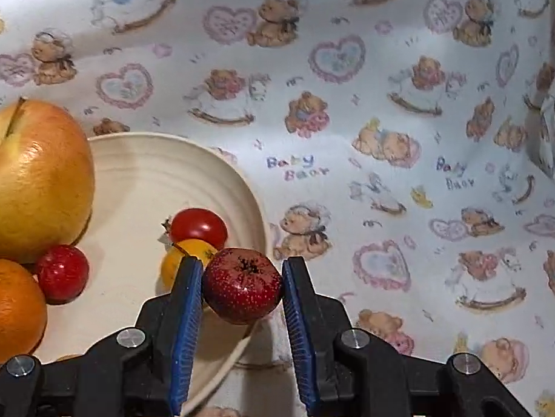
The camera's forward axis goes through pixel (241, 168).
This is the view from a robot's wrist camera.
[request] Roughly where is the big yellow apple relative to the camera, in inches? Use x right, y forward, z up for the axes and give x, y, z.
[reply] -3.9, 5.7, -0.1
